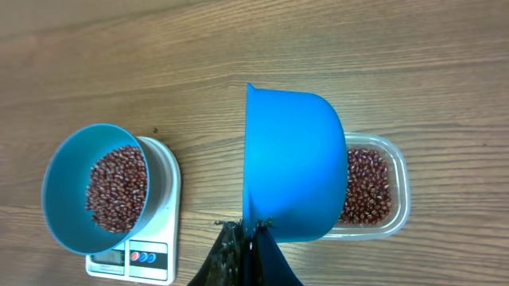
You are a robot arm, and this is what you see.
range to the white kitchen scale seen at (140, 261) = 38.6 cm.
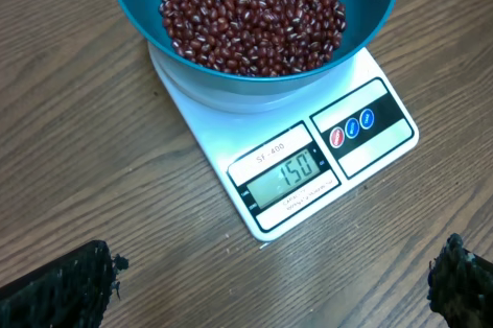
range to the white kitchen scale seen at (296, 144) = 25.0 cm.
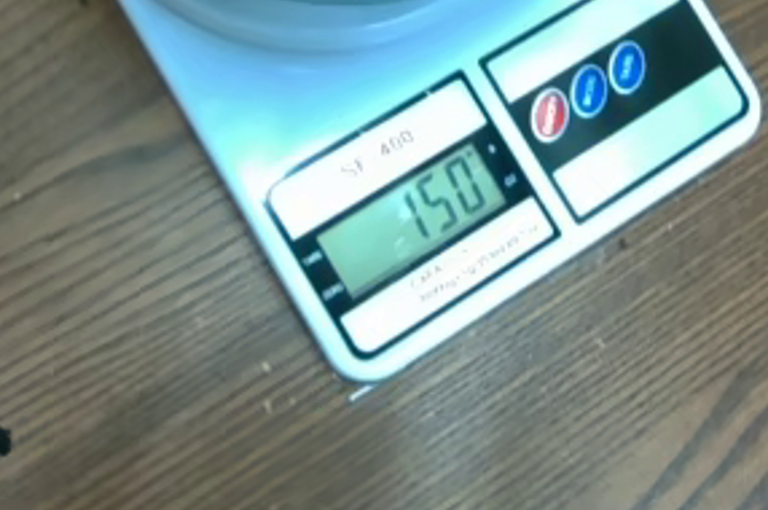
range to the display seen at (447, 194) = 24.7 cm.
